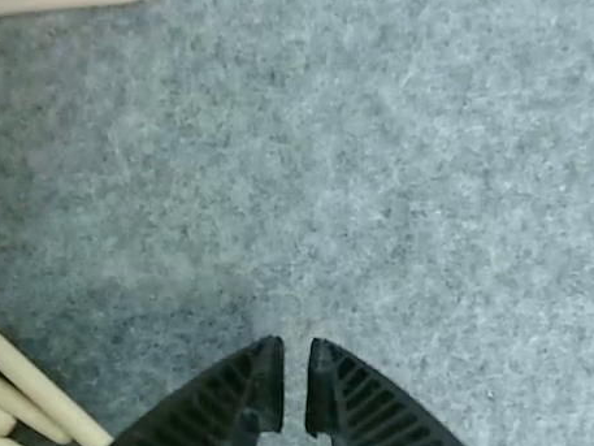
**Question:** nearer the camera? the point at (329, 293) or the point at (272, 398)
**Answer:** Closer: the point at (272, 398)

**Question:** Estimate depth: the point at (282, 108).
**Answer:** I'd say 5.8 in.

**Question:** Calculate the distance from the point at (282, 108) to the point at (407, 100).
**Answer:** About 1.2 in apart.

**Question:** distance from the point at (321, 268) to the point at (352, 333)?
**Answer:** About 0.7 in.

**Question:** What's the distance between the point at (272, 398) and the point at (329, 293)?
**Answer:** It comes to 1.6 in.

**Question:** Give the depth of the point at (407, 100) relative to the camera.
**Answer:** 5.8 in, roughly.

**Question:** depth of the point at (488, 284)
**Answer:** Looks like 5.6 in.

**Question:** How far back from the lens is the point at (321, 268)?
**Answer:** Roughly 5.7 in.

